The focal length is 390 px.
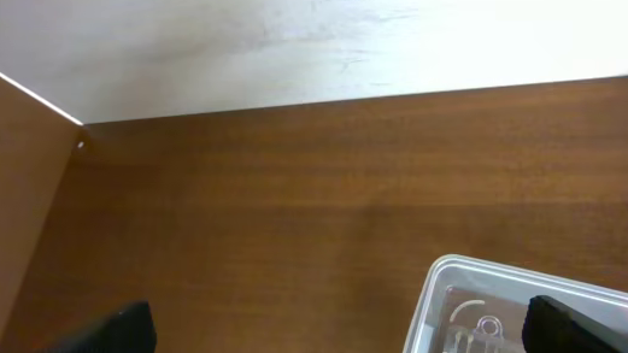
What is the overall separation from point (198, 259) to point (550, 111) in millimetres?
461

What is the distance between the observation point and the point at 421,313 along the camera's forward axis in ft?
1.27

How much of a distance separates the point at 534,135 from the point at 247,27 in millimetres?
340

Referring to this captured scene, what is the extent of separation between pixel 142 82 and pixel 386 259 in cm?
40.7

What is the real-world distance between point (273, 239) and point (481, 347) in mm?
259

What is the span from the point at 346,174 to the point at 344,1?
197mm

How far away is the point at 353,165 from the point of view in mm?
486

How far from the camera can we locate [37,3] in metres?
0.44

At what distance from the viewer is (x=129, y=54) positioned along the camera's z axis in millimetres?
504

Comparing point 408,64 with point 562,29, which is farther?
point 408,64

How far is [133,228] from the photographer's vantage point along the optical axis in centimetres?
56.9

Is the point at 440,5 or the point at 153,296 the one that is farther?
the point at 153,296

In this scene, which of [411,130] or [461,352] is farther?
[411,130]

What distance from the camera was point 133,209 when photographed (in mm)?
584

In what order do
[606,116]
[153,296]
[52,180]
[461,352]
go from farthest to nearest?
[52,180] → [153,296] → [606,116] → [461,352]

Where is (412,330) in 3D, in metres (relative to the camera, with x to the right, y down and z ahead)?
(0.100, 0.155, 0.385)

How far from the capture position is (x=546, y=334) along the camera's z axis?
0.08 meters

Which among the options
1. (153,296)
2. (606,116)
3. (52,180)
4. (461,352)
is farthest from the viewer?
(52,180)

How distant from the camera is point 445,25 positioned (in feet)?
1.28

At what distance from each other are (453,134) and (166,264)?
1.313 ft

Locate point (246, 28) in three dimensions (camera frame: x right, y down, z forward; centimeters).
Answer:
(-7.3, -16.2, 43.4)

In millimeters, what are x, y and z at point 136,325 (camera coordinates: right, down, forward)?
(-40, 34, 91)

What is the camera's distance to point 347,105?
1.728 ft
